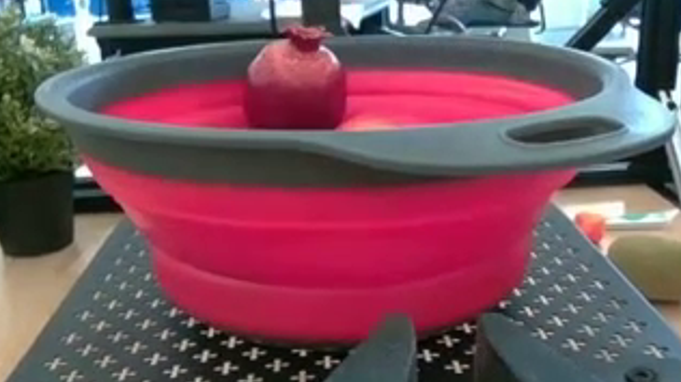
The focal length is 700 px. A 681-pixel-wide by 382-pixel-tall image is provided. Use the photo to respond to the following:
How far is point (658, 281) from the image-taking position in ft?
1.70

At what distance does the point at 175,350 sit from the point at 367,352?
0.16m

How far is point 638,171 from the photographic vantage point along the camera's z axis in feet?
2.63

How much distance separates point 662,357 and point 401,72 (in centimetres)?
18.4

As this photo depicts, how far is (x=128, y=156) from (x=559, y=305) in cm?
16.0

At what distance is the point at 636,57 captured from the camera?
0.77 m

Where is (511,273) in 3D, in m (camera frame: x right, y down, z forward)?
(0.057, 0.027, 0.230)

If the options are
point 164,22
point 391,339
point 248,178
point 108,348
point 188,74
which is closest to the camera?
point 391,339

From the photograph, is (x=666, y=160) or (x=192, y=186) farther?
(x=666, y=160)

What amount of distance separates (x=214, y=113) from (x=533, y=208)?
0.563ft

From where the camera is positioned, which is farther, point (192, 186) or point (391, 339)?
point (192, 186)

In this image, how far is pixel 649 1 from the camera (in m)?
0.73

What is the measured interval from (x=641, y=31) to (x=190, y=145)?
0.71 m

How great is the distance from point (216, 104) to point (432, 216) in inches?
6.77

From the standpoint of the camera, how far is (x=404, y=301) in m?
0.21

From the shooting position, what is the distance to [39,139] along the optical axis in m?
0.60

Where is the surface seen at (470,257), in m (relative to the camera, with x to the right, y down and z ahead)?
(0.039, 0.020, 0.204)

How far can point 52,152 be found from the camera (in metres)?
0.62

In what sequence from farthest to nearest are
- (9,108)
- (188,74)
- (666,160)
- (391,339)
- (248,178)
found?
(666,160) → (9,108) → (188,74) → (248,178) → (391,339)

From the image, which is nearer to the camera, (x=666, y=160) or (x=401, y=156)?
(x=401, y=156)

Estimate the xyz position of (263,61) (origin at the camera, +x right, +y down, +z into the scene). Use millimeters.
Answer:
(-33, -56, 307)

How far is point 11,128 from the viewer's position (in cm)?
59.6

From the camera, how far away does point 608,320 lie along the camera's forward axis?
0.24 metres
